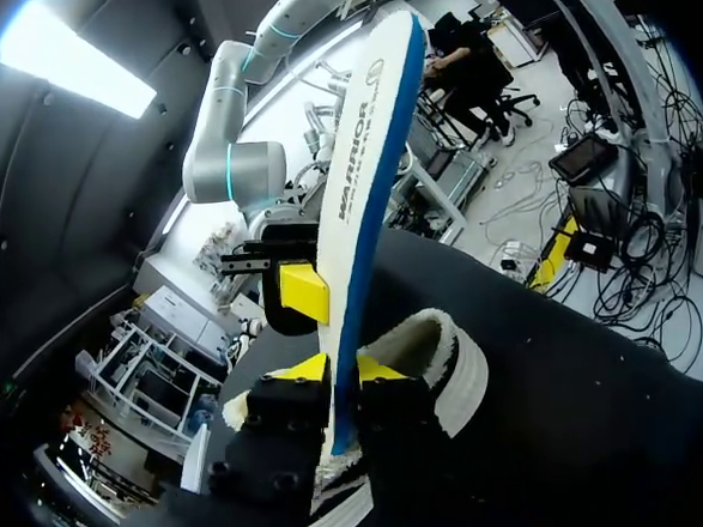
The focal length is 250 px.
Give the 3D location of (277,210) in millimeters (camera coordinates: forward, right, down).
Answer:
(300, -92, -66)

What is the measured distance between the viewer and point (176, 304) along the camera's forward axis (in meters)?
3.532

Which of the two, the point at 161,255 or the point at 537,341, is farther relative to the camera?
the point at 161,255

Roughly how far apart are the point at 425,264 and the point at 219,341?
413.9 cm

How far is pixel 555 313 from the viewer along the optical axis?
0.403 feet

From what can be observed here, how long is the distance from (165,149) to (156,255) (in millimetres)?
2153

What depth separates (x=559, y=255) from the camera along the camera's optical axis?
76.2 cm

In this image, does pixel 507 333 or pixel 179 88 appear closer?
pixel 507 333

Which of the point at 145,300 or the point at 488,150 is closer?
the point at 488,150

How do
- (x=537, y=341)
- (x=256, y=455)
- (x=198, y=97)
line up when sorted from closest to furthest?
(x=256, y=455) < (x=537, y=341) < (x=198, y=97)

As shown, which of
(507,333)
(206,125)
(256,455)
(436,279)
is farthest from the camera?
(206,125)

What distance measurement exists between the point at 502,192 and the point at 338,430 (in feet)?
5.501

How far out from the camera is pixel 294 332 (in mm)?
251

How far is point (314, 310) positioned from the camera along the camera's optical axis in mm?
130

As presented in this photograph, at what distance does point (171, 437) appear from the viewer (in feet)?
6.153

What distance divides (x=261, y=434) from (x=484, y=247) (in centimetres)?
142.3

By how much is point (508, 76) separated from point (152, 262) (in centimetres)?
581.9

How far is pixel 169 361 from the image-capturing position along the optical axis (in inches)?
110.14

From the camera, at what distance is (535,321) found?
0.435 feet

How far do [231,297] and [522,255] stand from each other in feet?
14.295

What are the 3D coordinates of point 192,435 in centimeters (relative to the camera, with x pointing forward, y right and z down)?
(196.0, -179.6, 197.5)

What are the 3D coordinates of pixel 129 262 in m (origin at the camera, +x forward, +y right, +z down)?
(3.444, -4.193, -0.013)

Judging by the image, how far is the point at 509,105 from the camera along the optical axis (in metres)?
1.519
